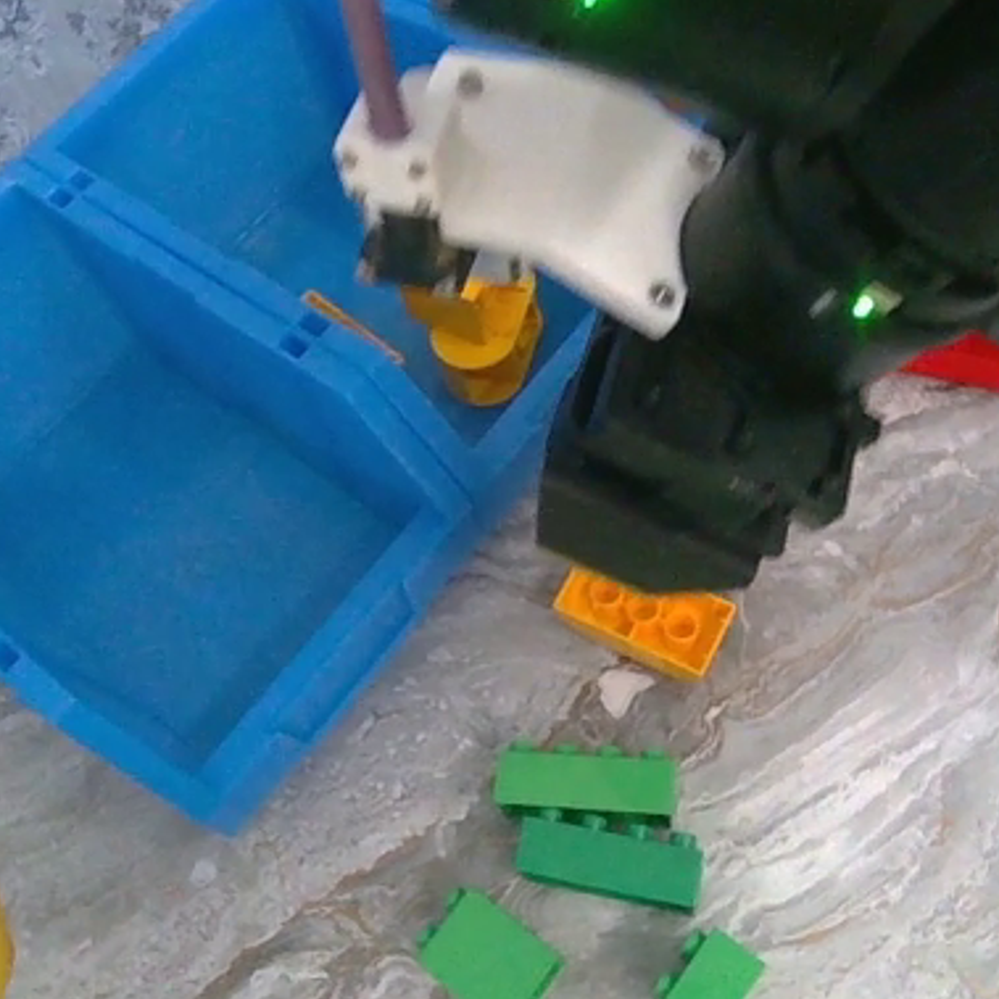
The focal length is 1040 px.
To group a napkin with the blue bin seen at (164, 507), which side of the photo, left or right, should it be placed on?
left

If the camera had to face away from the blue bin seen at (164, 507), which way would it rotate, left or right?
right

